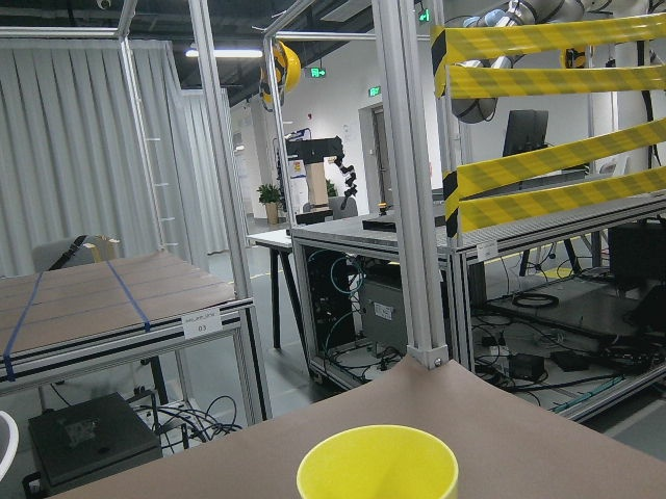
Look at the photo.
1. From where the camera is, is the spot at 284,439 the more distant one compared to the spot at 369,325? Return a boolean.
false
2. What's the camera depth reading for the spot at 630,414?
1.78 m
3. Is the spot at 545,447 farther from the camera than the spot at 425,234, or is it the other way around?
the spot at 425,234
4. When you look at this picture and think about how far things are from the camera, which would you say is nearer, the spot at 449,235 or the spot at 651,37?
the spot at 449,235
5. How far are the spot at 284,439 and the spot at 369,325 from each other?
2.00 m
